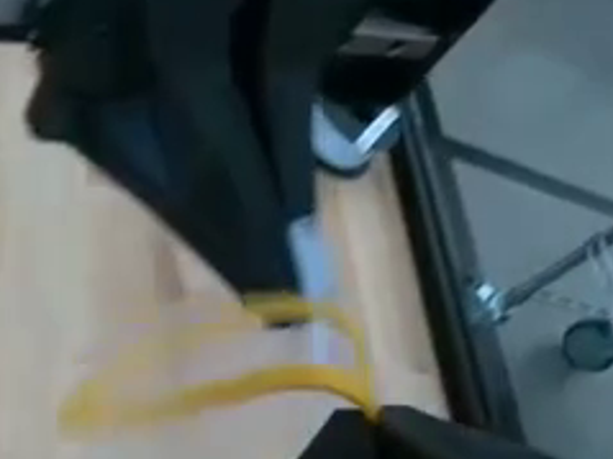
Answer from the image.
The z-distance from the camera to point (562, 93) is 262.5 cm.
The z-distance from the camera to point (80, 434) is 35.9 cm.
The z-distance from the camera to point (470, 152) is 213.0 cm.
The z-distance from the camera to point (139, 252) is 43.2 cm.
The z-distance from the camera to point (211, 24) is 17.7 cm.
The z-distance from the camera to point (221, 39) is 17.9 cm.
